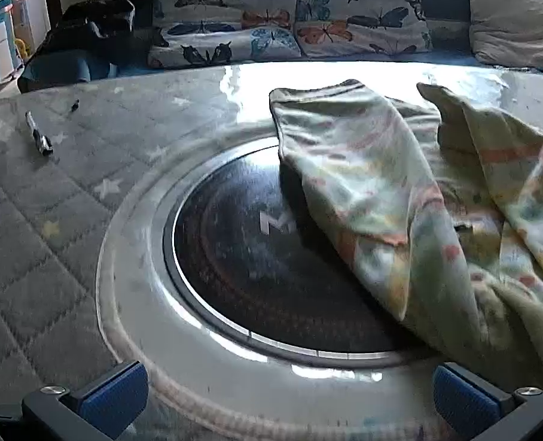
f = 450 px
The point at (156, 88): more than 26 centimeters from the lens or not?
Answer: yes
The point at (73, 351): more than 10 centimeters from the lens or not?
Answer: yes
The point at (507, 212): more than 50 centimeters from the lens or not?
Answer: no
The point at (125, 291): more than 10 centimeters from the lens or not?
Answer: yes
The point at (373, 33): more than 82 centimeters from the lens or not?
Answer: yes
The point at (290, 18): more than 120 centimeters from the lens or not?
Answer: yes
